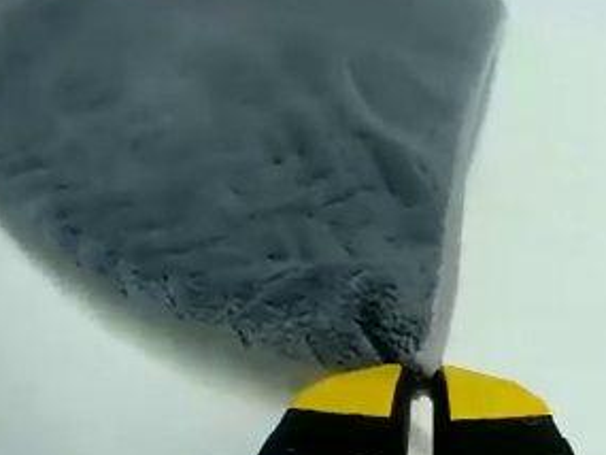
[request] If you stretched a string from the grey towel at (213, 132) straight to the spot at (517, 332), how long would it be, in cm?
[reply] 15.1 cm or so.
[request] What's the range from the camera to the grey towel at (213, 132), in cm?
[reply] About 18.3 cm from the camera.
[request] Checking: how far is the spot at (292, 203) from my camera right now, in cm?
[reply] It's about 16.6 cm away.
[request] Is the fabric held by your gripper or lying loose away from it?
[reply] Its edge appears to be held between the gripper's fingers.
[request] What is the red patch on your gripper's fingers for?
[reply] The patches are yellow, not red.
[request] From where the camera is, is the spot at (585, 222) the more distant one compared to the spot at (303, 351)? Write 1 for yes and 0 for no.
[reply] 1
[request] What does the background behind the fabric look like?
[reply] A plain, pale whitish surface
